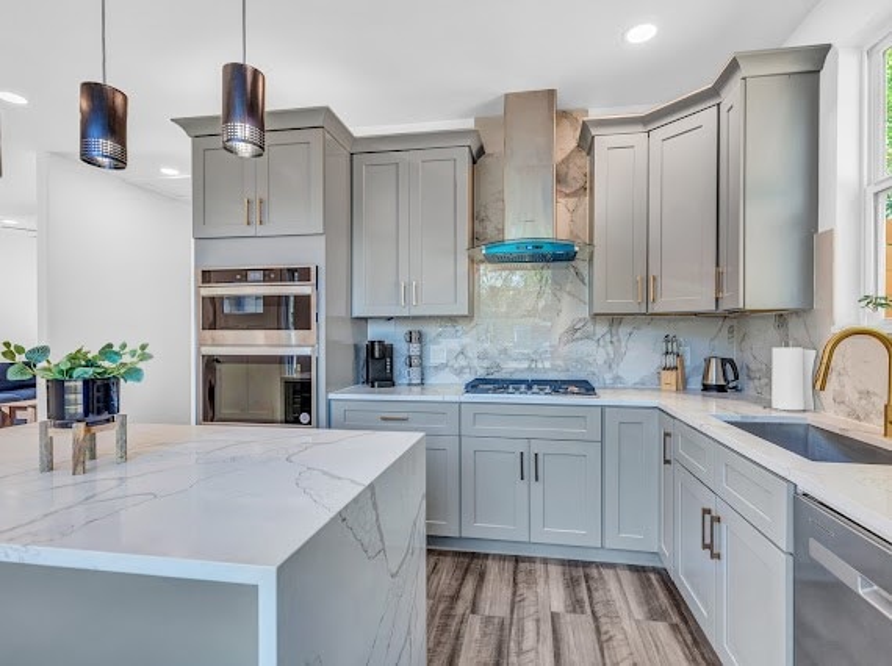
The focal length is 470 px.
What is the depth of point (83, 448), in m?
1.11
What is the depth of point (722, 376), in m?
2.75
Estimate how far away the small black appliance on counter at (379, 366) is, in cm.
304.1
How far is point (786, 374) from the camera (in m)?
2.06
